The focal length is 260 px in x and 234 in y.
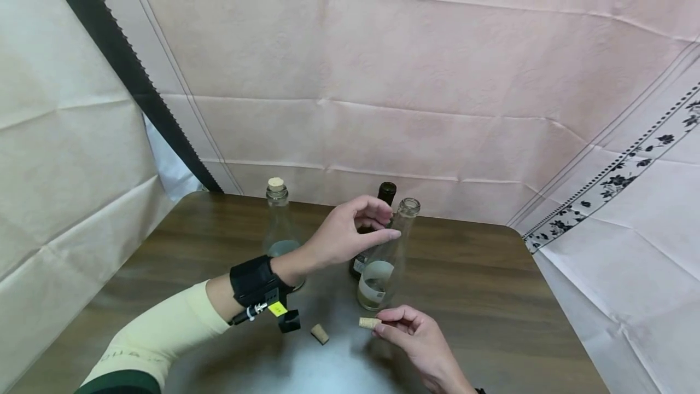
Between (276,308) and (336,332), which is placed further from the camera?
(336,332)

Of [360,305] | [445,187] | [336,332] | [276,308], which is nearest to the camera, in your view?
[276,308]

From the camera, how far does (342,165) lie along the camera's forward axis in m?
0.640

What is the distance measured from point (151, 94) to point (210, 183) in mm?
311

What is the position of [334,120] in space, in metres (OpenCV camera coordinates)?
(-0.036, -0.178, 0.541)

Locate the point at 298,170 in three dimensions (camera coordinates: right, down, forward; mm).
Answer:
(-137, -77, 665)

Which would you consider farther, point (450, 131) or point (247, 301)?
point (450, 131)

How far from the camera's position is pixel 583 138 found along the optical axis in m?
0.504

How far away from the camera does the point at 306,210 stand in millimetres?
789

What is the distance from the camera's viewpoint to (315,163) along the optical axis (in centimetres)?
64.1

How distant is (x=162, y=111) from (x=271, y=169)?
254mm

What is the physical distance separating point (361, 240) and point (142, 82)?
19.42 inches

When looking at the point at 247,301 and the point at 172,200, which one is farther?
the point at 172,200

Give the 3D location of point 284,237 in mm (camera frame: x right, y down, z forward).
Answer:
(-119, 79, 460)

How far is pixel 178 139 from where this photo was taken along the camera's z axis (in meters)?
0.575

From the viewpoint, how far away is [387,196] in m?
0.433

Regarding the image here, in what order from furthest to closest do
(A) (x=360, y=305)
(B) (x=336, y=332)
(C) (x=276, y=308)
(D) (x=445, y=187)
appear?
(D) (x=445, y=187)
(A) (x=360, y=305)
(B) (x=336, y=332)
(C) (x=276, y=308)

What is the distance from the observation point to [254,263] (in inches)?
13.53

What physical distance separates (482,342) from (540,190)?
1.371 feet

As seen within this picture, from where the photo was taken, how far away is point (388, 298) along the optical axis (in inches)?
20.94

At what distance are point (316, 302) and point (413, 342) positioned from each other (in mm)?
237

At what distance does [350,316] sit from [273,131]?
46.0 centimetres

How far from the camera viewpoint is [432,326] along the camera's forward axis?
0.396 meters
